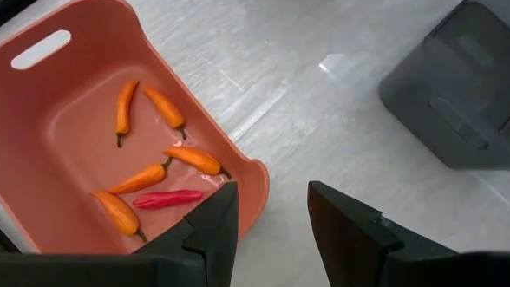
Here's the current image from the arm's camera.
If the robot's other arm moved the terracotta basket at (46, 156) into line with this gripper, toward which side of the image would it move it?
right
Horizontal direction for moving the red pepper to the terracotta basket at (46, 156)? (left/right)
left
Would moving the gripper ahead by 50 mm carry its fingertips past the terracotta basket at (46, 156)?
nope
